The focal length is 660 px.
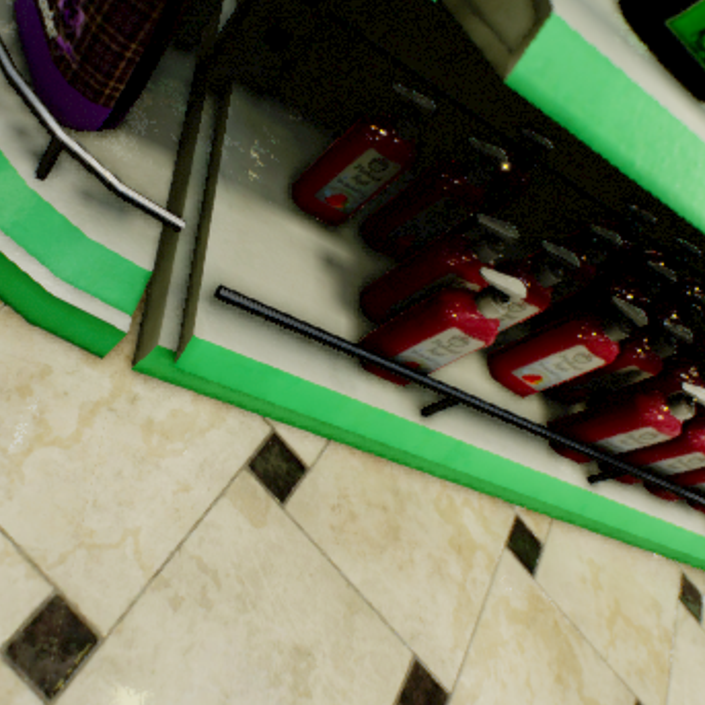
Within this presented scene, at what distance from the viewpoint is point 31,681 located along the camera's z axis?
2.46 feet

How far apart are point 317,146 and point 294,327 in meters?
0.52

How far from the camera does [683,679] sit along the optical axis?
1.64 meters

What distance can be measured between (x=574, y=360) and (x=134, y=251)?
813 millimetres

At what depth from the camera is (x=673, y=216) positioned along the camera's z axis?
1588 millimetres

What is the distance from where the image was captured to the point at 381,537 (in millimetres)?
1203

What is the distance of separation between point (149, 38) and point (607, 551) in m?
1.48

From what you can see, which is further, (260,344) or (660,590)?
(660,590)

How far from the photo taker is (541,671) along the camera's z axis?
1342 mm

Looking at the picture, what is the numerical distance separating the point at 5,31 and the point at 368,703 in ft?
3.80

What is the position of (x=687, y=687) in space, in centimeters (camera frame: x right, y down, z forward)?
(73, 75, 164)

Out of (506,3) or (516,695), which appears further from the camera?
(516,695)

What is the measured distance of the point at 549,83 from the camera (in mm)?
543

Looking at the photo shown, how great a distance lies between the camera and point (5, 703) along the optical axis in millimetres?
722

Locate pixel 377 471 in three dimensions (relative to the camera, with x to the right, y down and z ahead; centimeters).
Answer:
(4, 22, 126)

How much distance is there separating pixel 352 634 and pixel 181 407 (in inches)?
17.8

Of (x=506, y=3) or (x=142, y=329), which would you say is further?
(x=142, y=329)

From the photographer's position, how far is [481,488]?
1.41 m

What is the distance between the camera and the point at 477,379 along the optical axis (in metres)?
1.32

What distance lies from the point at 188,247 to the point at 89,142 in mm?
218

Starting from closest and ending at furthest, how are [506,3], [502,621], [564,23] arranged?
[564,23]
[506,3]
[502,621]

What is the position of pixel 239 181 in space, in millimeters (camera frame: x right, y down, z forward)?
(-198, -294, 1097)

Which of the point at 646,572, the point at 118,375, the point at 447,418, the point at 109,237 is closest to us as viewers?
the point at 109,237
